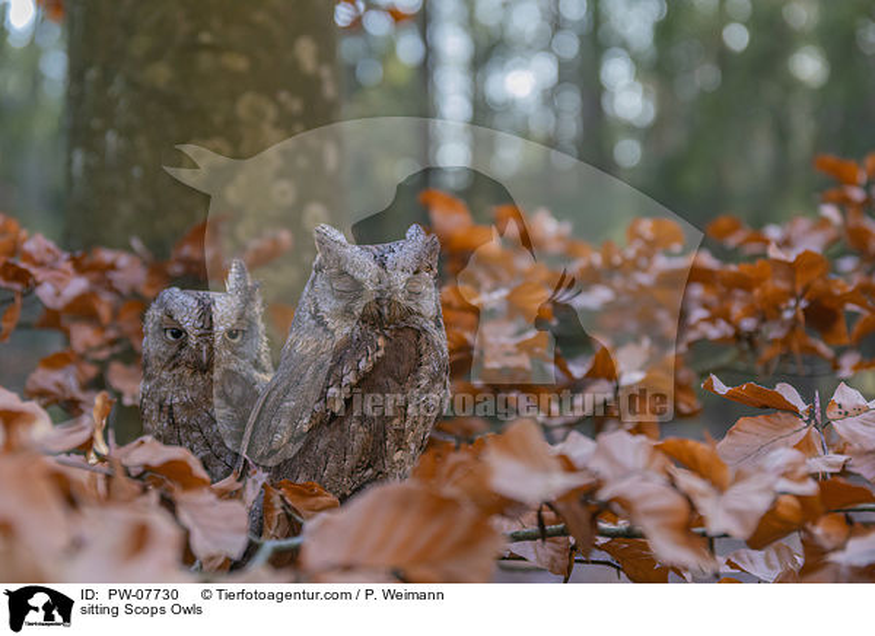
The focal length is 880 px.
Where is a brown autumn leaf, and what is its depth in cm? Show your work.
Location: (403, 537)
Edge pixels: (304, 533), (503, 541)
Size in pixels = sqrt((503 - 304)**2 + (541 - 533)**2) = 199 px
True size ~ 8.5 cm
Distance from the camera = focal length * true size / size in pixels = 880 * 8.5 / 199 = 37.6 cm
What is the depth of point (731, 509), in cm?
41.6
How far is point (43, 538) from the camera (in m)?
0.338
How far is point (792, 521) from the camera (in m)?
0.450
